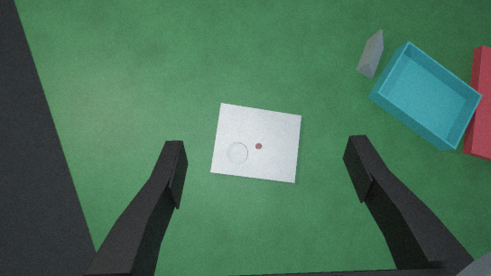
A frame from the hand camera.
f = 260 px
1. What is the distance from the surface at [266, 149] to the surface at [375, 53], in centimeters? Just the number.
25
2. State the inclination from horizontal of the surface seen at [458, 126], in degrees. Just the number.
89
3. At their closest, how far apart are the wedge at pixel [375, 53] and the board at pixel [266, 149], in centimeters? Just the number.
14
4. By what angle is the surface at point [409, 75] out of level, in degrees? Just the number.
0
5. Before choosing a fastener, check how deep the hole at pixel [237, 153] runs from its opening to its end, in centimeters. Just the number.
1
